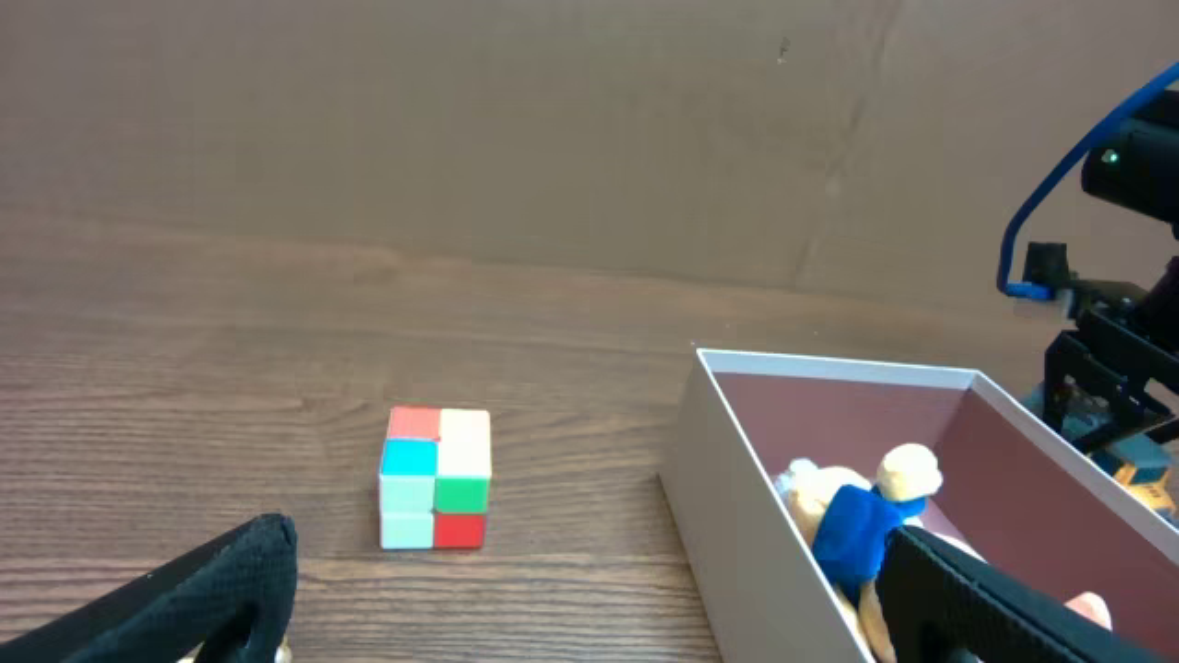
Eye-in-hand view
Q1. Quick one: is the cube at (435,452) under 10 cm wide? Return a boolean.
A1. true

